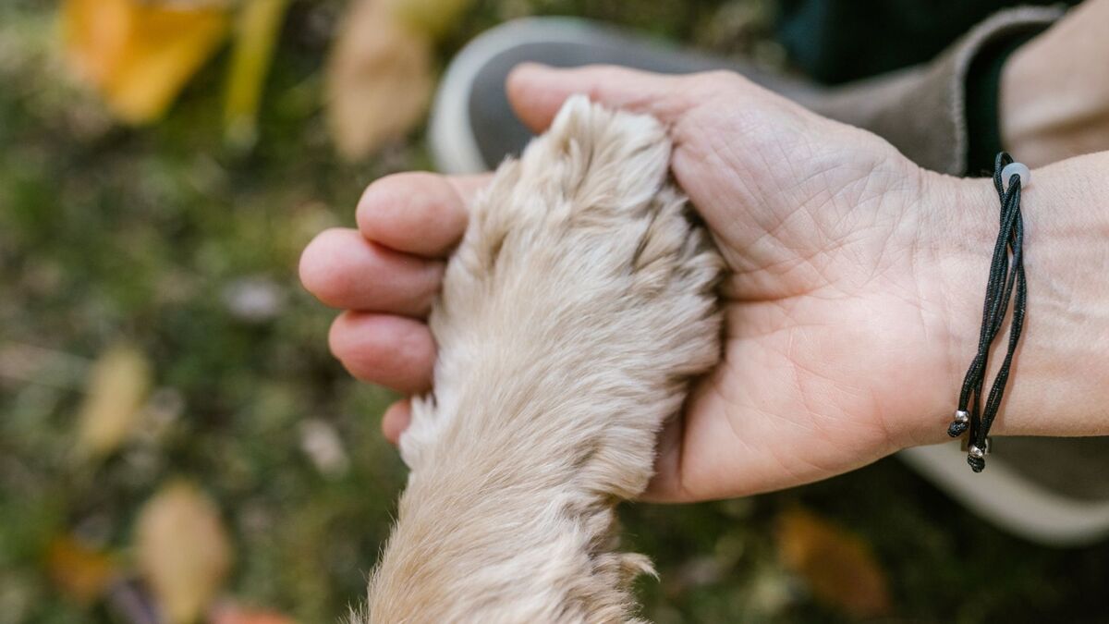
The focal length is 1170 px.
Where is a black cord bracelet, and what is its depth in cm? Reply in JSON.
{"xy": [996, 314], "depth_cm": 27.9}
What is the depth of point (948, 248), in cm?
29.0
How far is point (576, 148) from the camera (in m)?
0.296
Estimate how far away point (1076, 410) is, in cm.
28.3
